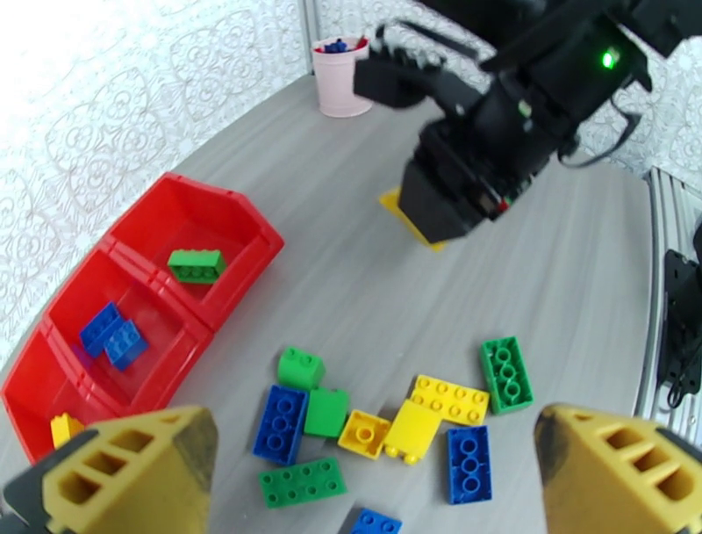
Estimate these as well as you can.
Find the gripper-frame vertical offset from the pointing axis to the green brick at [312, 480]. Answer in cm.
In the gripper's own frame, the vertical correction needed to align with the green brick at [312, 480] is 17.4 cm down.

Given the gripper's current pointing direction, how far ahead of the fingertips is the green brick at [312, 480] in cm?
I'd say 7.4 cm.

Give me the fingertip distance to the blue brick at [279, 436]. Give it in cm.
Estimated at 20.7 cm.

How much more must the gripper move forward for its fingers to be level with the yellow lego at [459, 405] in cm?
The yellow lego at [459, 405] is 13.2 cm ahead.

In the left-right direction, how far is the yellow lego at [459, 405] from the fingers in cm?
Approximately 7.4 cm right.

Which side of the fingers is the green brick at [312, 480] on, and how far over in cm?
4.3 cm left to line up with the green brick at [312, 480].

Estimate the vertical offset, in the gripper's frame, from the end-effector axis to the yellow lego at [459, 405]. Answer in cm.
The TCP, moving up or down in the tool frame to center on the yellow lego at [459, 405], needs to go 15.1 cm down.

